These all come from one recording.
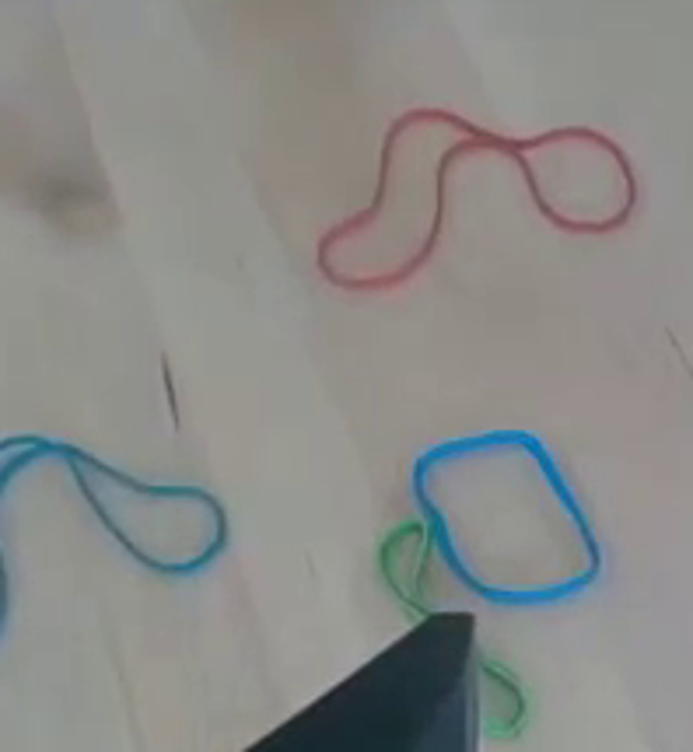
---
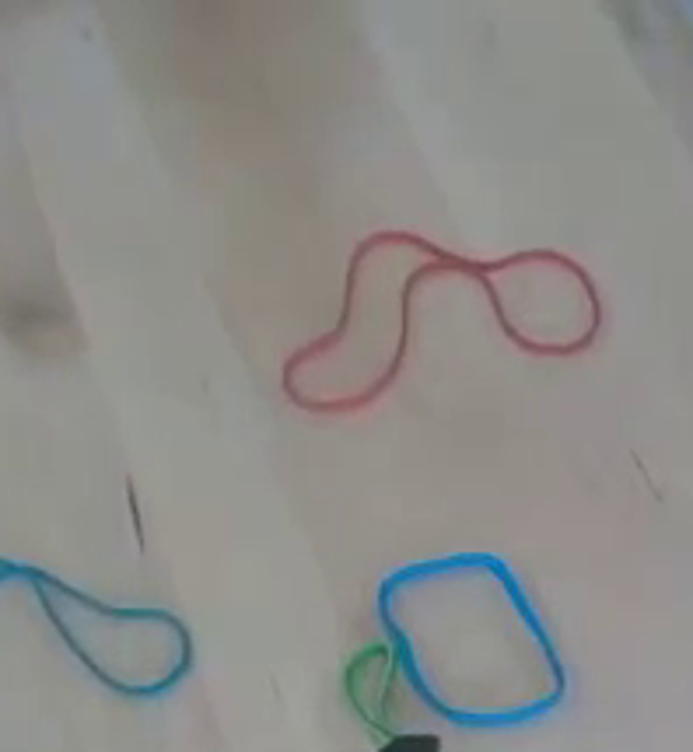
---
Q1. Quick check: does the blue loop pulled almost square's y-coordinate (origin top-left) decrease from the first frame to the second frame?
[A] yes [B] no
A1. [B] no

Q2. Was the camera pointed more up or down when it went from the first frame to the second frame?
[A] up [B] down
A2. [A] up

